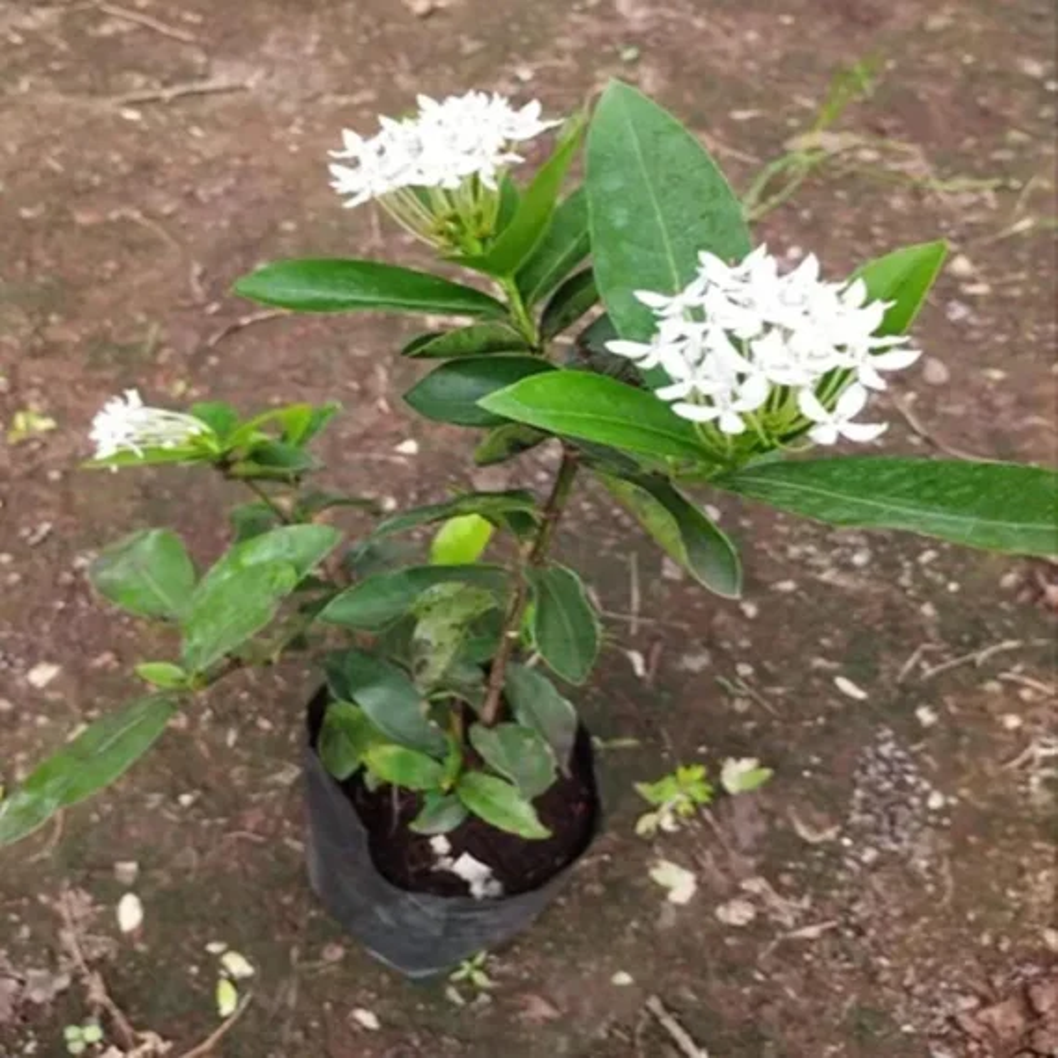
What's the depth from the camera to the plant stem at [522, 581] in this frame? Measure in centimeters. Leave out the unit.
85.8
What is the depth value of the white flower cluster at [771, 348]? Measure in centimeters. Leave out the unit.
69.4
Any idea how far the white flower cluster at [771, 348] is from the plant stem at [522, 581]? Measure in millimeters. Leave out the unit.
195
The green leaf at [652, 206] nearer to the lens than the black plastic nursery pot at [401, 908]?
Yes.
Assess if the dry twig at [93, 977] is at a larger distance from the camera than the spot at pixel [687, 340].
Yes.
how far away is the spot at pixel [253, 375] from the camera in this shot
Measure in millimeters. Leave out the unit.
1268
